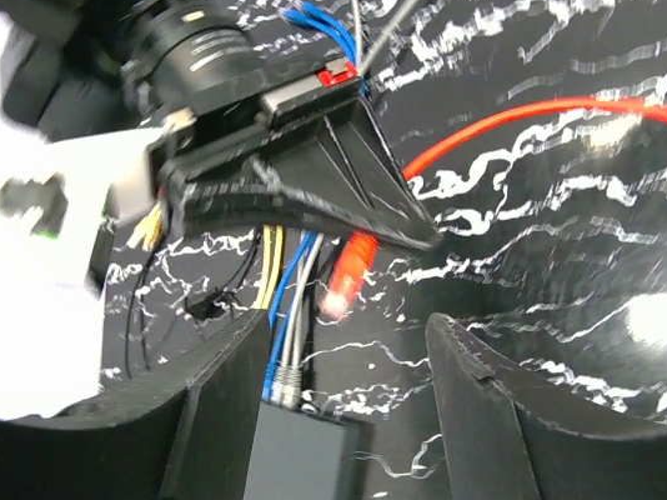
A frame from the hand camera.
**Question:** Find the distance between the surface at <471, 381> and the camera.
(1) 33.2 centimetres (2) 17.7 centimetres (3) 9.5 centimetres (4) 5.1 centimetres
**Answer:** 3

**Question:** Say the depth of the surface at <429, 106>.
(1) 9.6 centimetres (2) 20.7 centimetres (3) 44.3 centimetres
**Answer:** 3

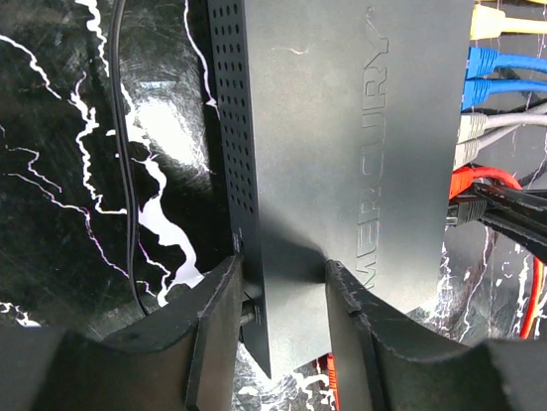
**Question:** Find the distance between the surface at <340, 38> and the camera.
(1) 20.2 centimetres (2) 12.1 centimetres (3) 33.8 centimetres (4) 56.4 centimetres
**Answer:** 2

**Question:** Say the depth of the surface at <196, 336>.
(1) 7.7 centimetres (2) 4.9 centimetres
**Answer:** 1

